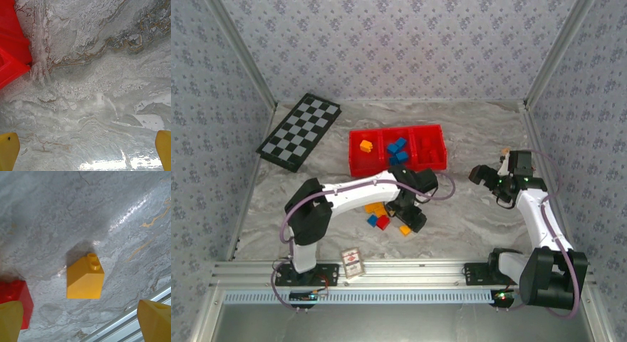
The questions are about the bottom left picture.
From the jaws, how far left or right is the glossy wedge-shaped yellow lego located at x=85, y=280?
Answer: 0.2 in right
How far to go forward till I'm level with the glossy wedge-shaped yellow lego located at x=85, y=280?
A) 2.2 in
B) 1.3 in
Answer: B
